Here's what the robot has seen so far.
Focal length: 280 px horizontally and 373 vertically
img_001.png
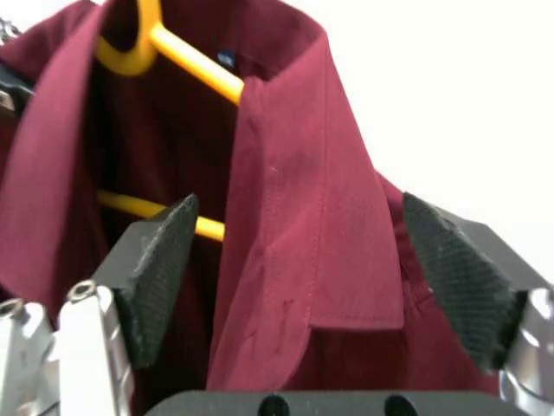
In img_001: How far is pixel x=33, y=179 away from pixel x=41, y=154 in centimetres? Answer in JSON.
{"estimate_cm": 1.1}

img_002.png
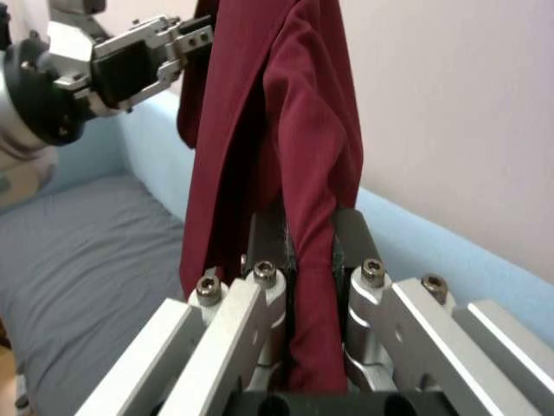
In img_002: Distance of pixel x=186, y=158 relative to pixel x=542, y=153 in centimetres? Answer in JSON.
{"estimate_cm": 98.7}

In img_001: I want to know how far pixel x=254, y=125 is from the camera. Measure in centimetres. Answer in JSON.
{"estimate_cm": 14.6}

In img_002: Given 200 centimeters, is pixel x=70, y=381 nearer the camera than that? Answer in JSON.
{"estimate": true}

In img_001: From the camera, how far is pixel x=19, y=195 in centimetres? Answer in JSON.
{"estimate_cm": 14.5}

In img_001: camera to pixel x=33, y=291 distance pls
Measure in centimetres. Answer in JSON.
{"estimate_cm": 13.6}

